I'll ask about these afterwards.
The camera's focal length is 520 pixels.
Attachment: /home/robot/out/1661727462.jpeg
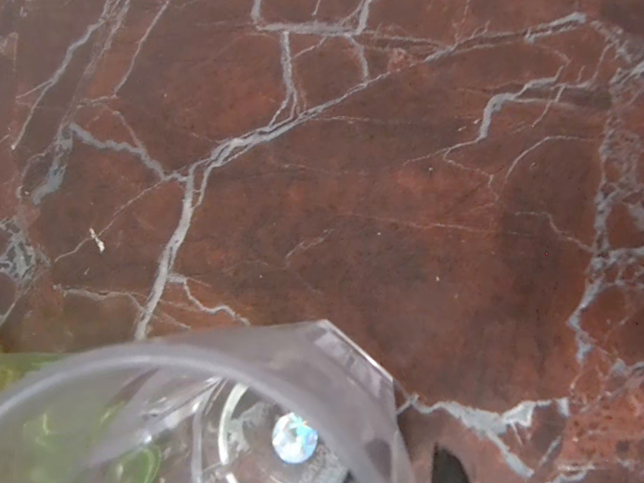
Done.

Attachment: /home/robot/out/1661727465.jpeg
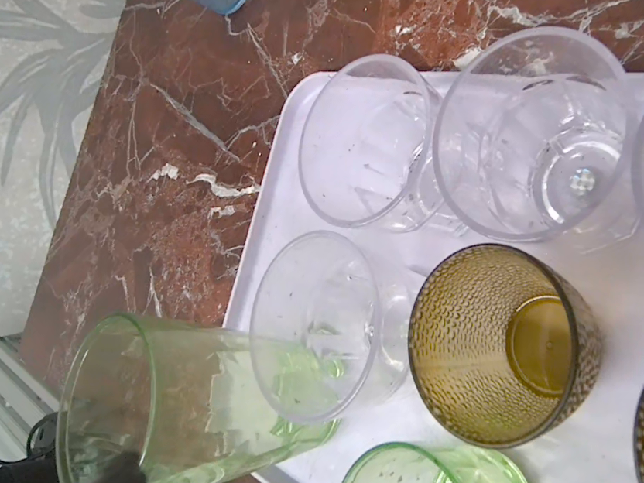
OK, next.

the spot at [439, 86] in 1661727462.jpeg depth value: 165 millimeters.
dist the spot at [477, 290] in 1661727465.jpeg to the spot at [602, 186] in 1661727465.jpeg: 83 millimeters.
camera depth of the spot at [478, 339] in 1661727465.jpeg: 263 millimeters.
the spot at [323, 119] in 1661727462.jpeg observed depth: 186 millimeters.
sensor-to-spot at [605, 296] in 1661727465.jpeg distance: 246 millimeters.
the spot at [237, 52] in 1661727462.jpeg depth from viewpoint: 207 millimeters.
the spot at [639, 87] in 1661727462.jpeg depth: 135 millimeters.
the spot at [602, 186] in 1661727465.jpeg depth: 249 millimeters.
